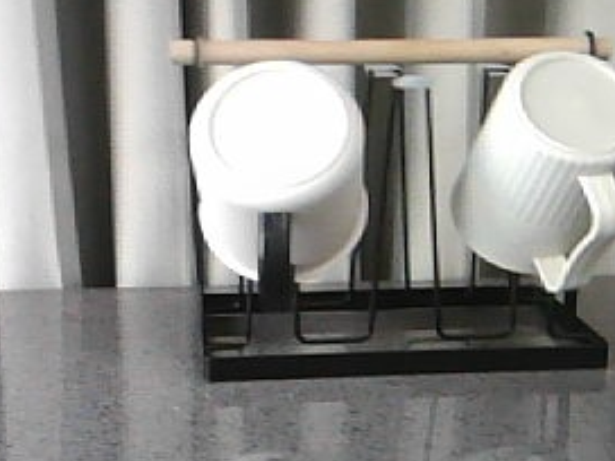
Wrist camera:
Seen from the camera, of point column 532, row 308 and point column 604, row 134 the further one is point column 532, row 308.
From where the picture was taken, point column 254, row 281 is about 0.59 m away.
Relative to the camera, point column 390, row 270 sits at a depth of 0.78 m.
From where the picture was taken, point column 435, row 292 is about 0.67 m away.
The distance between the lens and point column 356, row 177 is 0.55 m.
